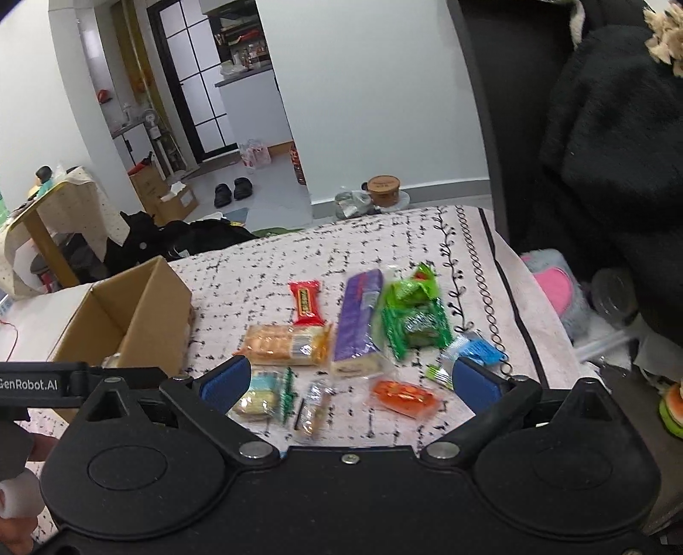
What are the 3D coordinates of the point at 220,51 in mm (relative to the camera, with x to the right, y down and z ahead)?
(-1192, -2098, 2171)

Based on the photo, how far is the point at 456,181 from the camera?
133.8 cm

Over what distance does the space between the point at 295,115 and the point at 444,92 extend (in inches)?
24.29

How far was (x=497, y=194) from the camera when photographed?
301 millimetres

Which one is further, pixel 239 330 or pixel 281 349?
pixel 239 330

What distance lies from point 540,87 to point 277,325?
1.321 ft

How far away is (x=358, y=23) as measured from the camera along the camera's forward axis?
91.3 cm

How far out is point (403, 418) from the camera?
23.2 cm

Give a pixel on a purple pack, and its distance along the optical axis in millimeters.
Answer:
(359, 314), 282 millimeters

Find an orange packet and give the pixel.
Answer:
(404, 397)

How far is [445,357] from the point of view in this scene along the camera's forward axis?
0.773ft

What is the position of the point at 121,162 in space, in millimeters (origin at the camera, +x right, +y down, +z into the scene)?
(-1375, -705, 1447)

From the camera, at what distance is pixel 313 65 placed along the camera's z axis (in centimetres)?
103.6

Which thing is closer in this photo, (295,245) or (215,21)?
(295,245)

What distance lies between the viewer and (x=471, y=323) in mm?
272

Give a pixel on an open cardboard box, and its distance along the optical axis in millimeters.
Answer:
(141, 308), 278 millimeters

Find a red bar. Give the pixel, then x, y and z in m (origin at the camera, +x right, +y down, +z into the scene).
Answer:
(305, 301), at (-0.049, 0.023, 0.344)

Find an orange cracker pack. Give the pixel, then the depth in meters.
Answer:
(284, 345), 0.295 meters

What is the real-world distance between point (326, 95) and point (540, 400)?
1.312 meters

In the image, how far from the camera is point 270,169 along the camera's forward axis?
2167 mm

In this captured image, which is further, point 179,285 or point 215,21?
point 215,21

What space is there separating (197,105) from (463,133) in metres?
2.657
